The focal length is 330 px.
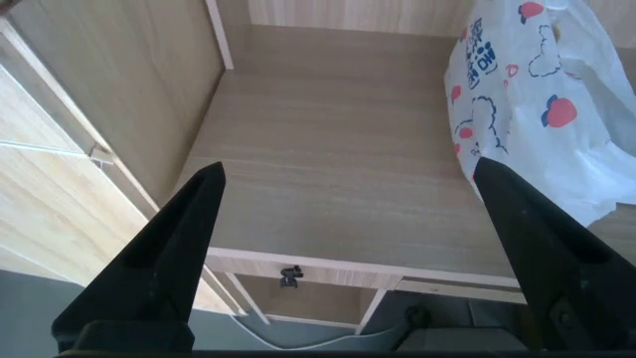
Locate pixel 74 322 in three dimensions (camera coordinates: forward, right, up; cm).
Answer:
(6.9, -5.0, -2.9)

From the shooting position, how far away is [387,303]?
101.4 cm

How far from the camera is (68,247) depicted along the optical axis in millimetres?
621

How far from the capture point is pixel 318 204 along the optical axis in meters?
0.421

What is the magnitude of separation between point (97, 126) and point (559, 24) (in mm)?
545

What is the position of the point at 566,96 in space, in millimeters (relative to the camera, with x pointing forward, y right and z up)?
(285, 224, 76)

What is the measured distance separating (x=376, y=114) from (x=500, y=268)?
274 millimetres

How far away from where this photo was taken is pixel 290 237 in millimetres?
395

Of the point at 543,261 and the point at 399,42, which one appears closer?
the point at 543,261

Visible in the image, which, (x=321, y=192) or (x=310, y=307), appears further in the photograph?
(x=310, y=307)

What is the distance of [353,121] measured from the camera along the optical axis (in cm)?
50.4

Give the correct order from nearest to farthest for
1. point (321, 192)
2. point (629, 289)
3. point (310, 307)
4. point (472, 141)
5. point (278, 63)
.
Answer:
point (629, 289), point (472, 141), point (321, 192), point (278, 63), point (310, 307)

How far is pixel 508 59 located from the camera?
0.334m

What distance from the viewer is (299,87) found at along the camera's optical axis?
546 millimetres

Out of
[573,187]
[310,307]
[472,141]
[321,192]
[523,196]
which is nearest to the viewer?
[523,196]

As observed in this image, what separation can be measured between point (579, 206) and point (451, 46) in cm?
42.0

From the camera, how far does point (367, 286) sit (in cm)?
50.4

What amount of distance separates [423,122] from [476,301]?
30.25 inches

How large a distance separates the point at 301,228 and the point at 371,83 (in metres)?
0.293

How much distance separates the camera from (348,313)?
2.958ft

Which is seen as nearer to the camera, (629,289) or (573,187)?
(629,289)

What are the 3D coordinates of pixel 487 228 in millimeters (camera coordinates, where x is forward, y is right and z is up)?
(404, 217, -55)

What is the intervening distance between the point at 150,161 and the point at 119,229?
148 millimetres
